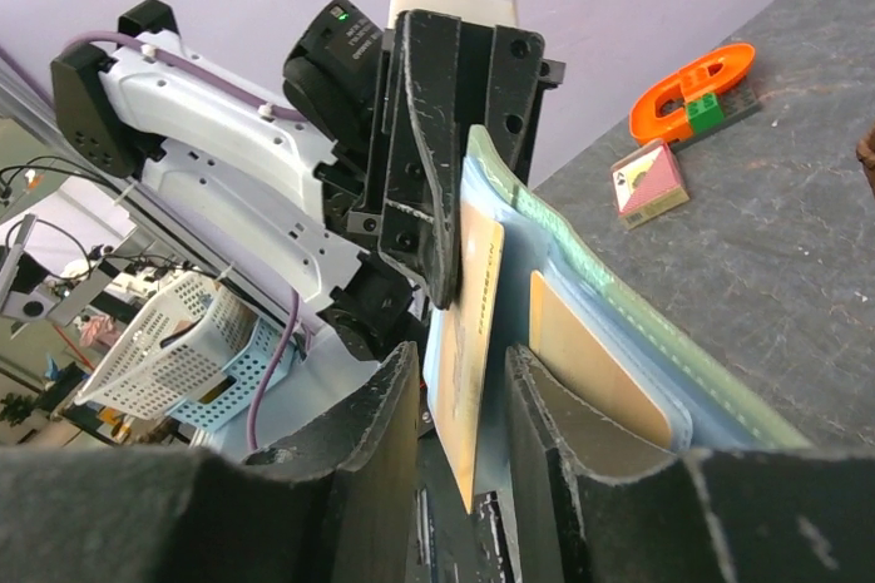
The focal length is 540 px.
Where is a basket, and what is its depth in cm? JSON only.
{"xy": [151, 375], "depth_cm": 79.3}
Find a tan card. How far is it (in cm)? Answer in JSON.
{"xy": [468, 316], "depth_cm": 16.0}
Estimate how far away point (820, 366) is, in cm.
32.5
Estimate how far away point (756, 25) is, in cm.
65.9
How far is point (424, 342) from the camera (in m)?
0.580
